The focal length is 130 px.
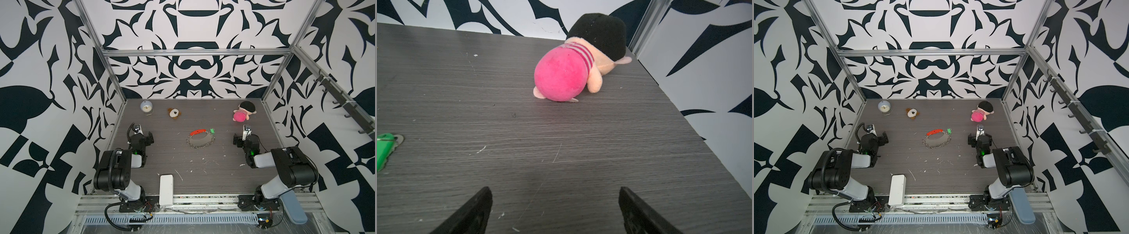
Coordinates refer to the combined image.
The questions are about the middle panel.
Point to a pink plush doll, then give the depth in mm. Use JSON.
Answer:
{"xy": [571, 71], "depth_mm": 177}

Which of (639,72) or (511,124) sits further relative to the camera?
(639,72)

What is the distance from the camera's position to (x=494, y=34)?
349mm

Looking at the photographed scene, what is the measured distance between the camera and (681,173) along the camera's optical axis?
0.17m

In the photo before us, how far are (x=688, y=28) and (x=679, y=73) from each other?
9.0 cm

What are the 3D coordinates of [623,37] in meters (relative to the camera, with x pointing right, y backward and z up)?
(0.110, -0.216, 0.125)

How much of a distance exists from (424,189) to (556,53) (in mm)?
210

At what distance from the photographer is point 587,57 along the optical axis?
0.641ft

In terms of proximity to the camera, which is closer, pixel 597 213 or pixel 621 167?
pixel 597 213

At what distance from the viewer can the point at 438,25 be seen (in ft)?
1.17

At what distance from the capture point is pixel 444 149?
0.512 feet

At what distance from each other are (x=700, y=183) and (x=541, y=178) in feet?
0.67

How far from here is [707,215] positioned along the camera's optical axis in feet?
0.48

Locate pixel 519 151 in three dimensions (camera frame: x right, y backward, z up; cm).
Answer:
(-4.6, -16.5, -3.9)

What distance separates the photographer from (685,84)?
0.30m

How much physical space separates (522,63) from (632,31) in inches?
14.51

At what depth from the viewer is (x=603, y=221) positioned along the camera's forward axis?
0.430ft
